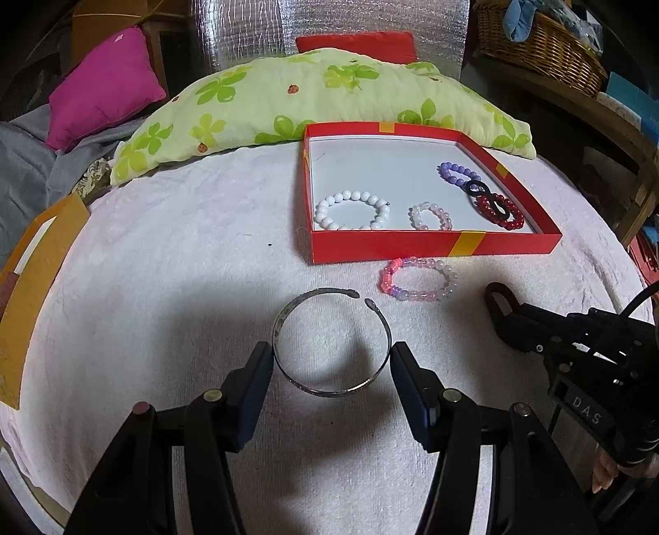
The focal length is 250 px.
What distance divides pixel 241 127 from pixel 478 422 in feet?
1.427

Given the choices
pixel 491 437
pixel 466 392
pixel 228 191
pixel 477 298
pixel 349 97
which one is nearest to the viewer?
pixel 491 437

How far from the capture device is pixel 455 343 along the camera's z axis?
0.505ft

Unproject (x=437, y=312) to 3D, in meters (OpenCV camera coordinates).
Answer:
(0.077, 0.021, 0.169)

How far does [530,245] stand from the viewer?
0.190 metres

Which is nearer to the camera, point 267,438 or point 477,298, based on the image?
point 267,438

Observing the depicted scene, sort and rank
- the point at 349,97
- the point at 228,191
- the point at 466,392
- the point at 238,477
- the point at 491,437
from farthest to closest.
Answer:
1. the point at 349,97
2. the point at 228,191
3. the point at 466,392
4. the point at 238,477
5. the point at 491,437

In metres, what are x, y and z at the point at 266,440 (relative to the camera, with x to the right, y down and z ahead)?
(-0.036, 0.090, 0.120)

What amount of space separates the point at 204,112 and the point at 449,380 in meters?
0.476

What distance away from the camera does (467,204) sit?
0.241 meters

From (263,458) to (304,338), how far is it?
3.17 inches

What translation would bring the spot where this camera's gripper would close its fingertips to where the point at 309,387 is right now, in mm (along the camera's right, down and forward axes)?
(-11, 27, 10)

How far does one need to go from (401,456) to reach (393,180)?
0.870 feet

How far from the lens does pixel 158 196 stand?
0.281 metres

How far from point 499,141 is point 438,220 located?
0.366 meters

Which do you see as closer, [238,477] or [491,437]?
[491,437]

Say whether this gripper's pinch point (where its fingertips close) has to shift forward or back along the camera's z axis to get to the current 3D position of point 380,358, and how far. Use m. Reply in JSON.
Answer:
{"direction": "forward", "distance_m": 0.021}

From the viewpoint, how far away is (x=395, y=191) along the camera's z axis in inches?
9.91

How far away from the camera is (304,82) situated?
1.038ft

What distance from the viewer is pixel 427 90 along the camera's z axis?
0.321 metres

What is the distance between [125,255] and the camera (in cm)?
21.1

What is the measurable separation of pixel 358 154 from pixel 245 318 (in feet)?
0.853

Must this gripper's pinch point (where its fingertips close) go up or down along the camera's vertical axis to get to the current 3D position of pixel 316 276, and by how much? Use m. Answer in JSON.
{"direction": "up", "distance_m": 0.039}

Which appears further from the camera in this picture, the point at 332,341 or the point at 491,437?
the point at 332,341

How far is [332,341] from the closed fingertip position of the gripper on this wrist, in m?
0.028

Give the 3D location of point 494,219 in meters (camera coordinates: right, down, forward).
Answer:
(0.177, -0.068, 0.222)

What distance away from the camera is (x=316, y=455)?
11.6cm
